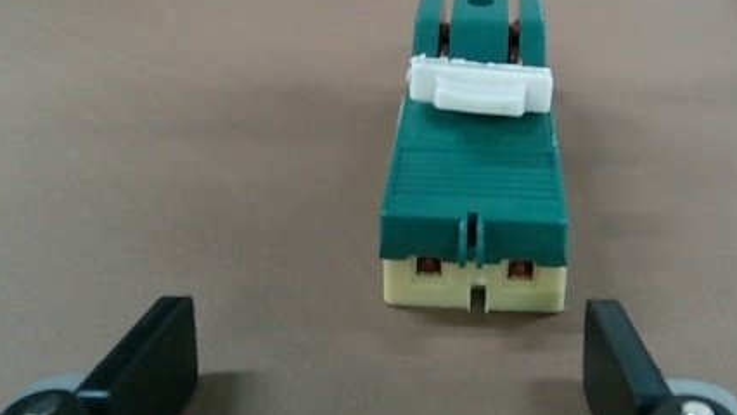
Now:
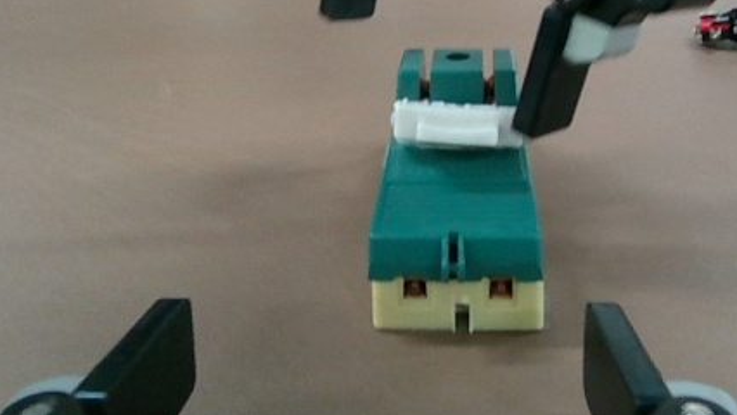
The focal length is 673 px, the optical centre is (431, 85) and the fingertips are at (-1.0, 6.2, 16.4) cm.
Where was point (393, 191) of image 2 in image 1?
[408, 158]
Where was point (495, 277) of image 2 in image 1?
[515, 259]
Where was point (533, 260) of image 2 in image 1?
[557, 245]
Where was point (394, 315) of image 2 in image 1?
[406, 291]
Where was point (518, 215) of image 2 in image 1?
[542, 193]
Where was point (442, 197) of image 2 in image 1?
[460, 169]
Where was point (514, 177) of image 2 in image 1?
[539, 146]
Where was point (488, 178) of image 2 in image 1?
[511, 147]
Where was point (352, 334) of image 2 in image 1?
[360, 306]
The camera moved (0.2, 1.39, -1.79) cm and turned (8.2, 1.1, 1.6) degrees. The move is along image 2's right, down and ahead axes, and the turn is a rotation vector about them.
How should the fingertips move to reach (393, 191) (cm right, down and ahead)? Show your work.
Same point in image 1: (408, 158)
Lens distortion: small
Without the rotation = (408, 158) rotated by (-8.2, -1.1, -1.6) degrees = (398, 259)
Disparity in y = 259 - 191 = 68 px
Pixels from centre = 259 - 85 = 174 px
Depth = (focal length * move down - pixels from centre * move ahead) / disparity = (673 * 1.39 - 174 * (-1.79)) / 68 = (935.47 - (-311.46)) / 68 = 1246.93 / 68 = 18.3 cm
Right of the camera = (x - centre x) * depth / focal length = (393 - 431) * 18.3 / 673 = -1.0 cm
Down from the camera = (y - centre y) * depth / focal length = (191 - 85) * 18.3 / 673 = 2.9 cm
Offset = (right, down, depth) - fingertips = (-1.0, 2.9, 18.3) - (-1.0, 6.2, 16.4) = (0.0, -3.3, 1.9) cm
If I closed now, would that point be between the fingertips? no
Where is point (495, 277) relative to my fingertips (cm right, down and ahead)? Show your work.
Same point in image 1: (515, 259)
Lens distortion: small
Without the rotation = (515, 259) rotated by (-8.2, -1.1, -1.6) degrees = (512, 363)
Disparity in y = 363 - 277 = 86 px
Pixels from centre = 363 - 85 = 278 px
Depth = (focal length * move down - pixels from centre * move ahead) / disparity = (673 * 1.39 - 278 * (-1.79)) / 86 = (935.47 - (-497.62)) / 86 = 1433.09 / 86 = 16.7 cm
Right of the camera = (x - centre x) * depth / focal length = (495 - 431) * 16.7 / 673 = 1.6 cm
Down from the camera = (y - centre y) * depth / focal length = (277 - 85) * 16.7 / 673 = 4.8 cm
Offset = (right, down, depth) - fingertips = (1.6, 4.8, 16.7) - (-1.0, 6.2, 16.4) = (2.6, -1.4, 0.3) cm
If I closed now, would that point be between the fingertips? maybe
